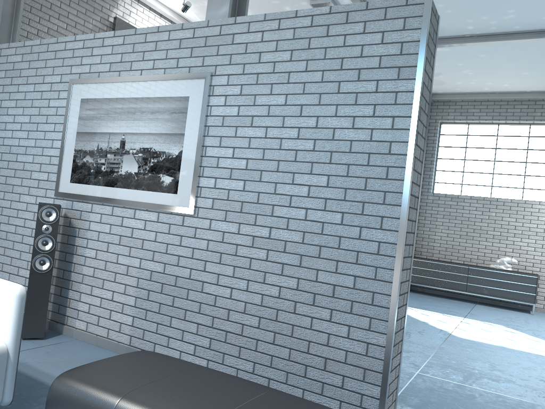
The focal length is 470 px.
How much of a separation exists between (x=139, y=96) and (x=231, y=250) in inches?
57.1

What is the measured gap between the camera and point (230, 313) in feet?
10.2

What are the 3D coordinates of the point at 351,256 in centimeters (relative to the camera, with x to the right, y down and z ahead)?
(46, 30, 275)

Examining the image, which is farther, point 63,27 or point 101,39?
point 63,27

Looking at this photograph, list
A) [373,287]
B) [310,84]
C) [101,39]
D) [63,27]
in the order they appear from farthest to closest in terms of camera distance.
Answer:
[63,27] > [101,39] > [310,84] > [373,287]

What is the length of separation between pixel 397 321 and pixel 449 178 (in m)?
7.66

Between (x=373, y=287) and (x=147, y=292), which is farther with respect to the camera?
(x=147, y=292)

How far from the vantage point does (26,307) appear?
357 cm

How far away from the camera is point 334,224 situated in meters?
2.82

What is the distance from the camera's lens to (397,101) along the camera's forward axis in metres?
2.69

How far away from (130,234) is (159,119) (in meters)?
0.89

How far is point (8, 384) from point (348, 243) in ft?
6.33

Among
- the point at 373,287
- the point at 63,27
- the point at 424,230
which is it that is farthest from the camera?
the point at 424,230

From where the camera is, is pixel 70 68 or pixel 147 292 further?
pixel 70 68

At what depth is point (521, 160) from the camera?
9070 mm

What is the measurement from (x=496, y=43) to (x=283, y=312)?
18.0 feet

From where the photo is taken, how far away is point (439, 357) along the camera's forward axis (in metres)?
4.56

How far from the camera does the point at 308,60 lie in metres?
2.98

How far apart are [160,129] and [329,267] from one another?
64.9 inches

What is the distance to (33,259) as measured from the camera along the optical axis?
3.58 meters

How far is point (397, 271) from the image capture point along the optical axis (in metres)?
2.61

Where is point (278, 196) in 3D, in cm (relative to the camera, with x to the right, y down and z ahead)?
(4, -5, 301)

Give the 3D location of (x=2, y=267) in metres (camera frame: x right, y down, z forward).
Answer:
(-2.45, 0.57, 4.29)
